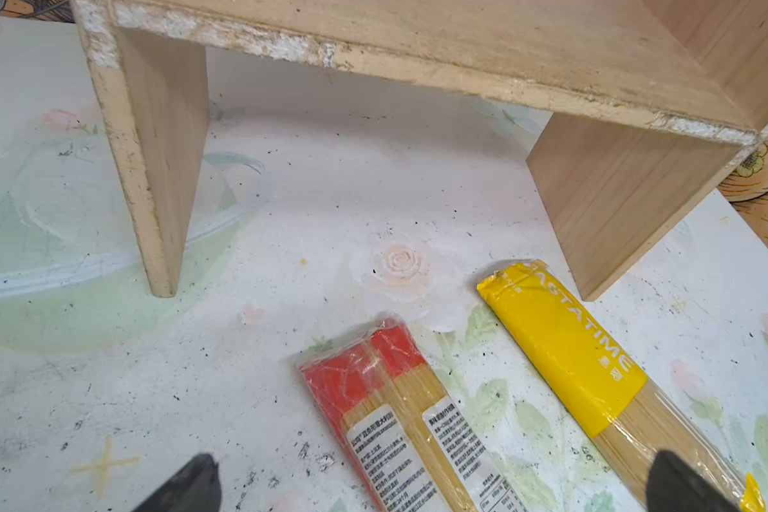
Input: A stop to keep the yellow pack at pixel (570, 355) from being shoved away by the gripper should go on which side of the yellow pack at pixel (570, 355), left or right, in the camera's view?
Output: right
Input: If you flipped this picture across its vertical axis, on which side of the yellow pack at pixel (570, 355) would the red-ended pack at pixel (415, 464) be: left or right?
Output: right
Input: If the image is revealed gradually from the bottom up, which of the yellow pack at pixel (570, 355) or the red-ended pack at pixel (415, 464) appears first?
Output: the red-ended pack
